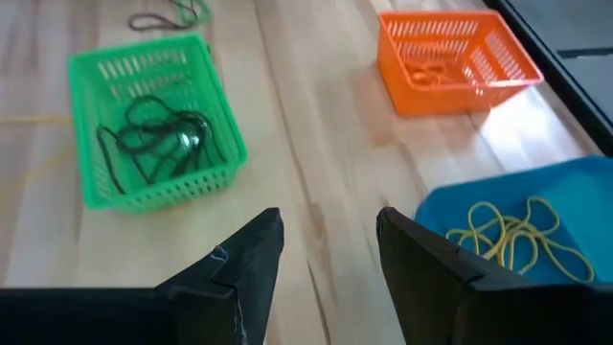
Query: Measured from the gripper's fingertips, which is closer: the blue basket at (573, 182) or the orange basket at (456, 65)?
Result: blue basket
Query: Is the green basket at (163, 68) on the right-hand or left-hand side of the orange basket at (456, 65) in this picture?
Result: left
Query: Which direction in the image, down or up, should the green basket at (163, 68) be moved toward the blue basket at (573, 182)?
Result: down
